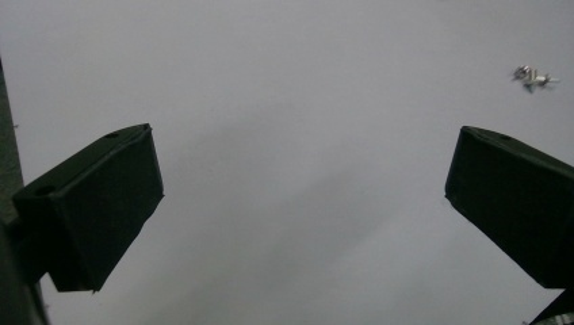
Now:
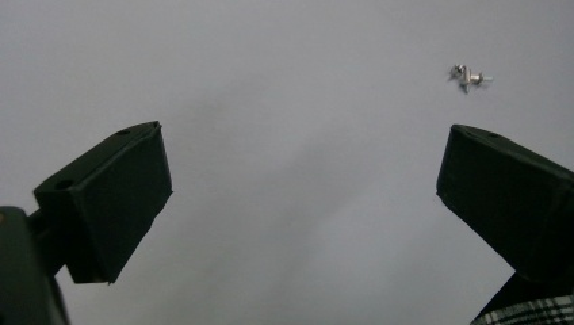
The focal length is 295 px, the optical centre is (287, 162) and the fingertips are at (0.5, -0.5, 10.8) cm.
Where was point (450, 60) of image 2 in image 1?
[514, 63]
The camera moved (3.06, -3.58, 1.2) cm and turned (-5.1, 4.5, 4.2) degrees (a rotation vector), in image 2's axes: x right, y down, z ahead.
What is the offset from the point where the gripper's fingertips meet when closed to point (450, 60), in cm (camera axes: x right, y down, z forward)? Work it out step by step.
Same point in image 1: (514, 63)
Lens distortion: small
Corrected for the turn = (514, 63) rotated by (5.1, -4.5, -4.2) degrees = (478, 24)
Disparity in y = 24 - 60 = -36 px
Pixels from centre = 24 - 162 = -138 px
Depth = (focal length * move down - pixels from centre * move ahead) / disparity = (295 * (-3.58) - (-138) * 1.2) / (-36) = (-1056.1 - (-165.6)) / (-36) = -890.5 / (-36) = 24.7 cm
Right of the camera ≈ 13.8 cm
Down from the camera ≈ -8.7 cm
Offset = (right, down, depth) - fingertips = (13.8, -8.7, 24.7) - (0.5, -0.5, 10.8) = (13.3, -8.2, 13.9) cm
Between the fingers? no
